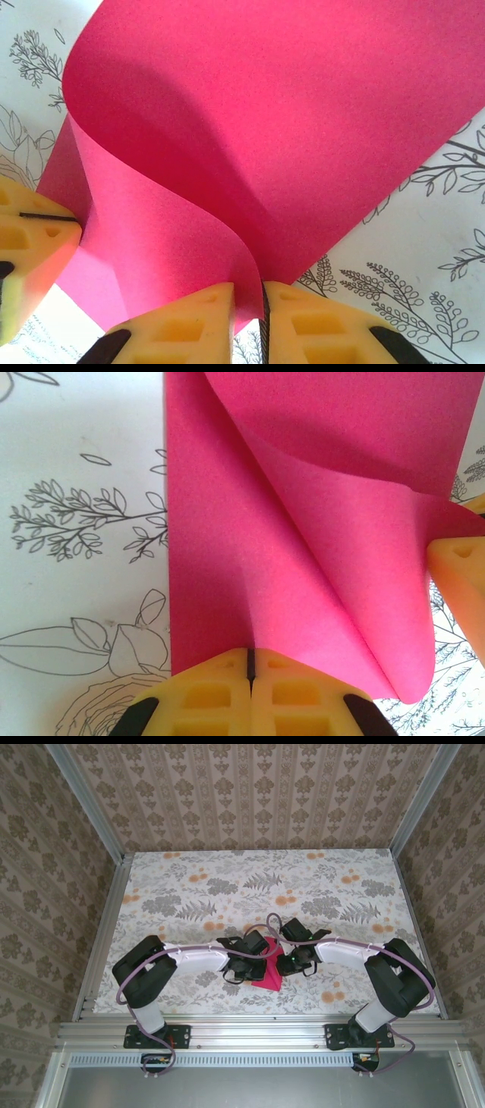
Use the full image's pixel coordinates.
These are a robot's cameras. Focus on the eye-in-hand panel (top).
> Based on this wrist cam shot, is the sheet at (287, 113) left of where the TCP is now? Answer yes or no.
No
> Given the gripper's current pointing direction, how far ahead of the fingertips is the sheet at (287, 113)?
I'd say 0.4 in.
